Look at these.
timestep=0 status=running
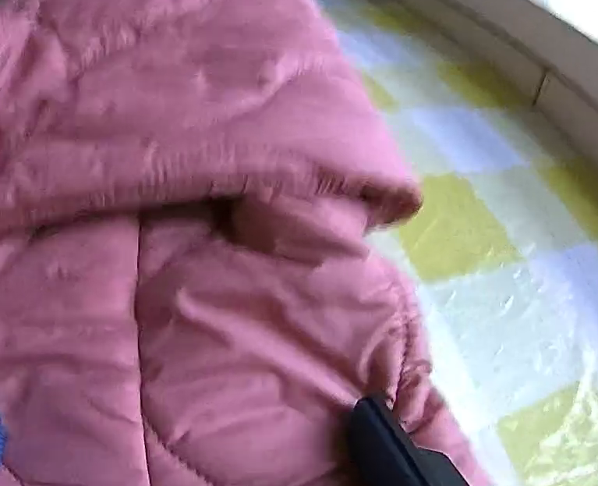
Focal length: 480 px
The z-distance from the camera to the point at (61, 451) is 0.089 metres.
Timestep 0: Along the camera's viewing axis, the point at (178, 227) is 0.142 metres out.
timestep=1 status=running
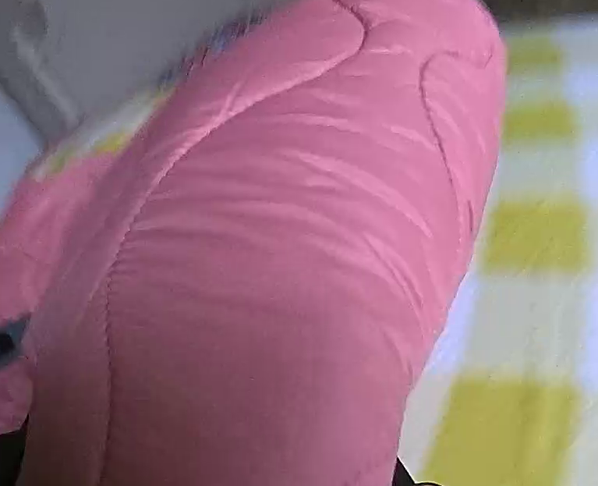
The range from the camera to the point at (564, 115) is 0.292 metres.
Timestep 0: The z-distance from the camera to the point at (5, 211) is 0.127 metres.
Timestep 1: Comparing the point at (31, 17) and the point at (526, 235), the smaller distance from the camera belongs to the point at (526, 235).
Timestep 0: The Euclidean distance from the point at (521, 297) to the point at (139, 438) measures 0.160 metres.
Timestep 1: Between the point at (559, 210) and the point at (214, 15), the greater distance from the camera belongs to the point at (214, 15).
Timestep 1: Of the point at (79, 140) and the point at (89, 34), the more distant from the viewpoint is the point at (89, 34).
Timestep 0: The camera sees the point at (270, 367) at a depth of 0.112 metres.
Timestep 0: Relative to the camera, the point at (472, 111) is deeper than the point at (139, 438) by 0.197 metres.
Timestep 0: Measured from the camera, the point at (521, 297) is 0.187 metres away.
